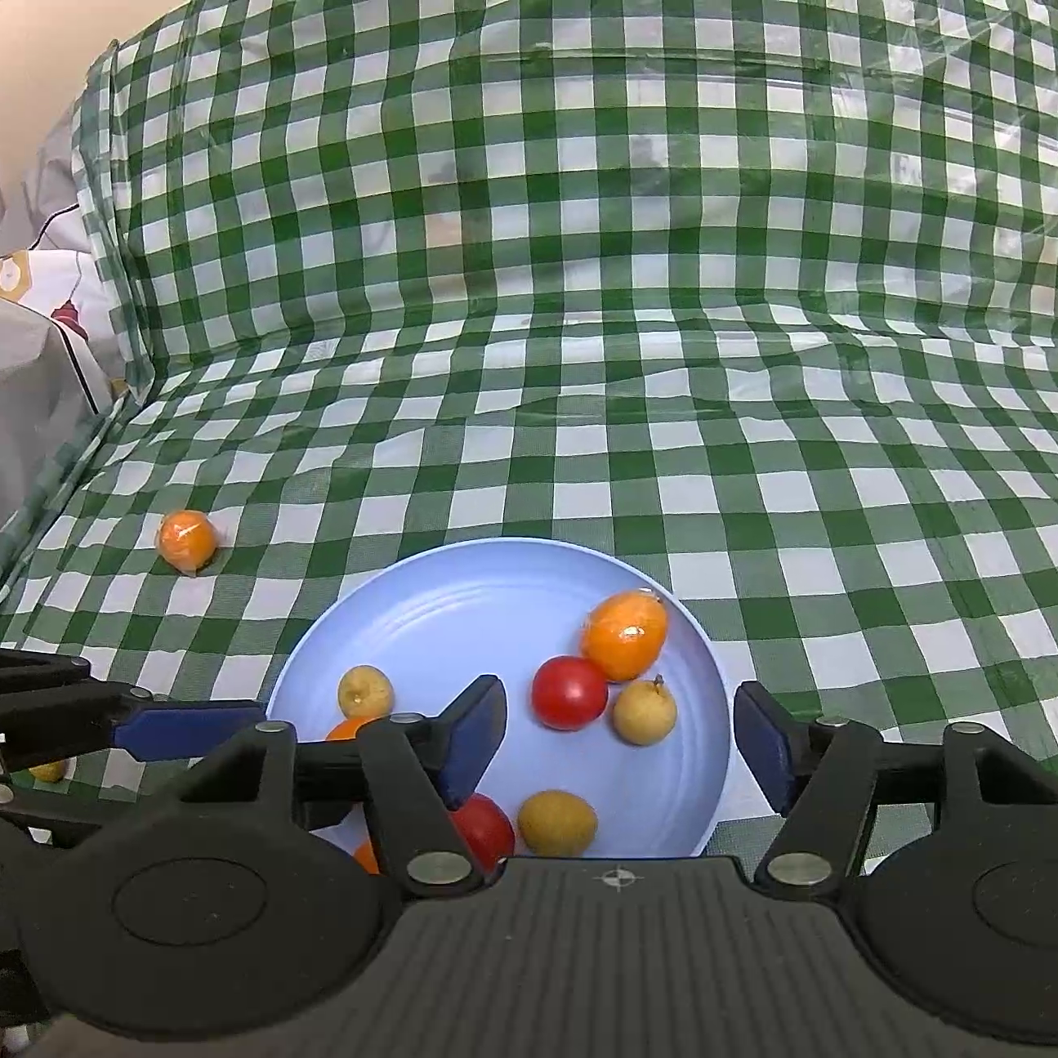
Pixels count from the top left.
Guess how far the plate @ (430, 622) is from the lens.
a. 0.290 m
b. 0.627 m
a
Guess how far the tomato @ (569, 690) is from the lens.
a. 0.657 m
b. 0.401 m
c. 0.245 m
c
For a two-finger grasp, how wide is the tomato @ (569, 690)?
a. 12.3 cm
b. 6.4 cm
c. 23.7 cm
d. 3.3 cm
d
